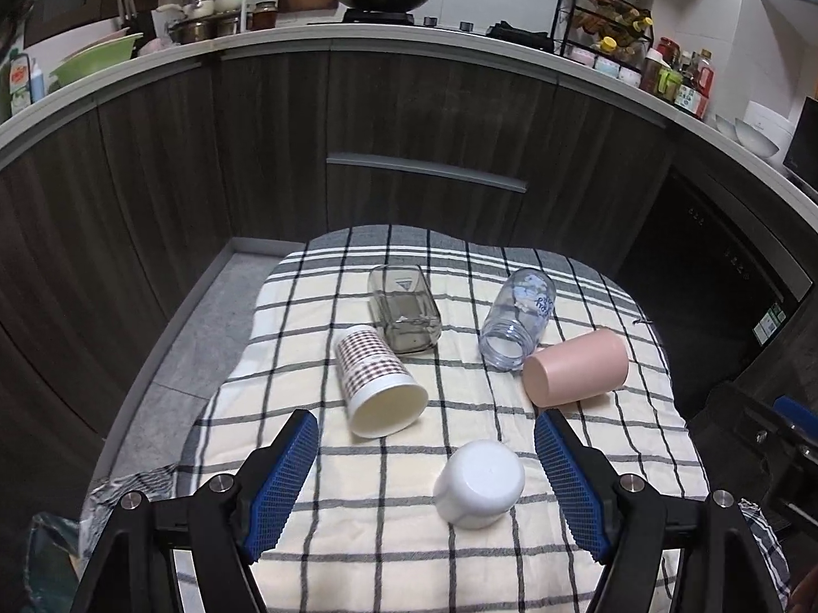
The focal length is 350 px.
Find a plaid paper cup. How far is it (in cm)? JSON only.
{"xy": [377, 381], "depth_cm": 28.1}
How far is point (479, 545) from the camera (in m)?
0.255
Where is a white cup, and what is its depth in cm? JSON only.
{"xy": [480, 484], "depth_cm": 23.5}
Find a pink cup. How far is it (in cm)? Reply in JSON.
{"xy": [577, 368], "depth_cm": 33.4}
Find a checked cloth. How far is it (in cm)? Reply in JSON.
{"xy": [374, 573], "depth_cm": 22.7}
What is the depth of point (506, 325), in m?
0.364
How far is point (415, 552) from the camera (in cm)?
24.5
